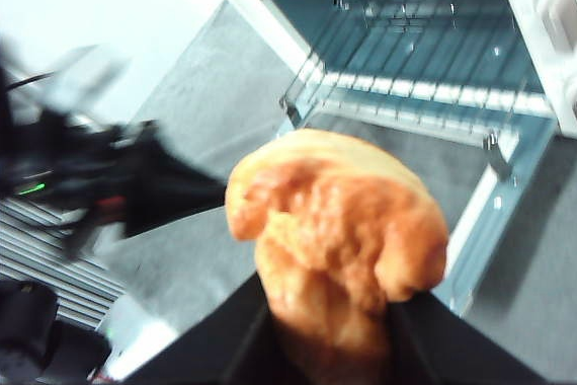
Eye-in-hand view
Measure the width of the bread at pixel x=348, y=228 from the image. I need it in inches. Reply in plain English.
Best guess: 1.5 inches.
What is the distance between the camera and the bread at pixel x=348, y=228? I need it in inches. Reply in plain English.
Estimated at 3.3 inches.
